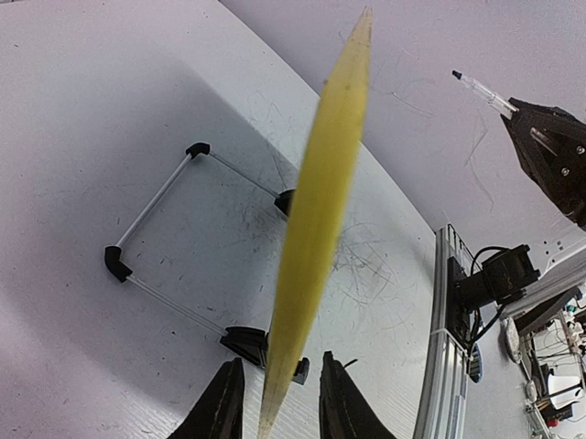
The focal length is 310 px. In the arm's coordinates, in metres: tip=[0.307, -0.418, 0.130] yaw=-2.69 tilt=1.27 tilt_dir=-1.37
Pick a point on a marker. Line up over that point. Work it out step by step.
Marker: pixel (479, 89)
Spot straight below the gripper: (166, 397)
Offset right in the picture ~ 0.075 m
Offset up in the picture ~ 0.144 m
Picture right, in the arm's axes = (cos(yaw), sin(yaw)) = (cos(-2.69), sin(-2.69)) = (-0.900, -0.436)
Picture up, in the arm's axes = (-sin(yaw), cos(yaw)) = (0.436, -0.900)
Move = offset right * picture right + offset up * picture up = 0.075 * (-0.900, -0.436) + 0.144 * (0.436, -0.900) = (-0.005, -0.162) m
Goal = tip + move = (0.307, -0.418) + (-0.005, -0.162) = (0.302, -0.580) m
Distance to move = sqrt((-0.005)**2 + (-0.162)**2) = 0.162 m
Lined up before the move (within 0.02 m)? 0.162 >= 0.02, so no
